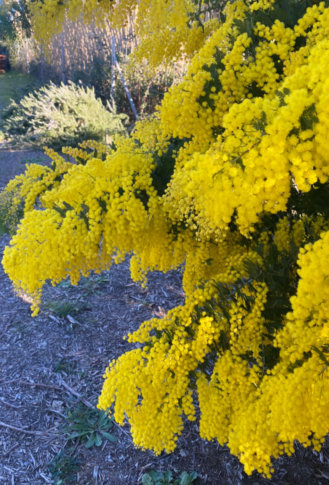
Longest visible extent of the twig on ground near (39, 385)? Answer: 0.19 m
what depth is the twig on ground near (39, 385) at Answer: 2.21 m
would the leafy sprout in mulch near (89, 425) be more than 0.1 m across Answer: yes
